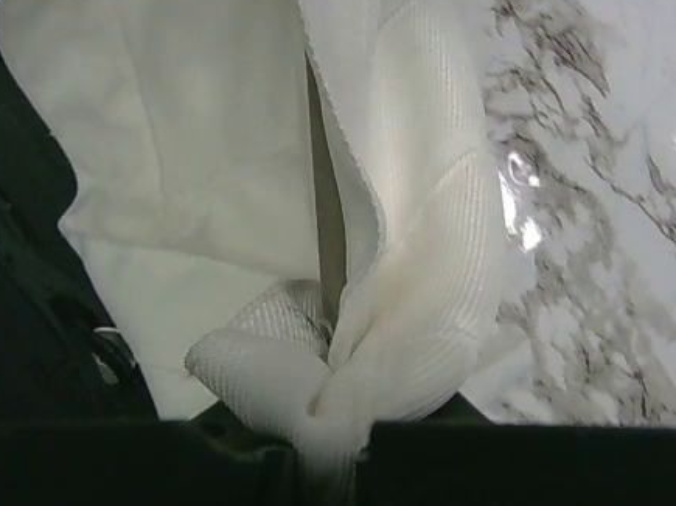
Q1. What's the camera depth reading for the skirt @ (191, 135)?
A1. 19.4 cm

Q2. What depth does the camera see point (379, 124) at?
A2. 10.0 cm

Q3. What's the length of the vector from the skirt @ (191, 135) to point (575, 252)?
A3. 21.3 cm

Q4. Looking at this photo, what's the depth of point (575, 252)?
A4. 31.5 cm

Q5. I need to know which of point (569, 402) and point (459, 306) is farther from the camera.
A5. point (569, 402)

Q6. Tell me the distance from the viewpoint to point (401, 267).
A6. 9.5 cm

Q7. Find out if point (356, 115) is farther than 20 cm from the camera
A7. no

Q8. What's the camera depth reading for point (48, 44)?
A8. 18.9 cm

